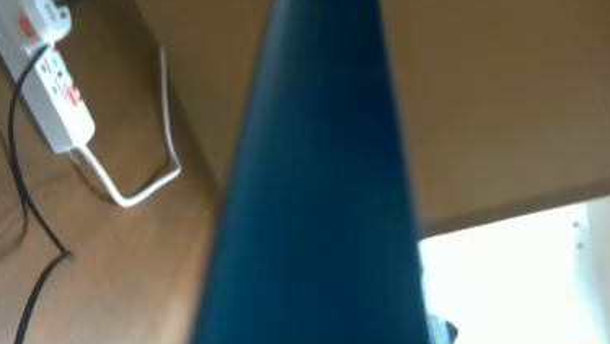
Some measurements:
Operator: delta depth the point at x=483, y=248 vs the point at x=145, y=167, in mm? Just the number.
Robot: 1989
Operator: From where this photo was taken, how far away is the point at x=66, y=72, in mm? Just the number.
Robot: 552
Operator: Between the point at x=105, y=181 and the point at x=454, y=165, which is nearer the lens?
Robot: point at x=105, y=181
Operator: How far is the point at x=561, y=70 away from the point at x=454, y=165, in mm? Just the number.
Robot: 237
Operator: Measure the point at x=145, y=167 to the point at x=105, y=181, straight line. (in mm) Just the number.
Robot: 145
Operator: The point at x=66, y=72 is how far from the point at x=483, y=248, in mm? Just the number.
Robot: 2511
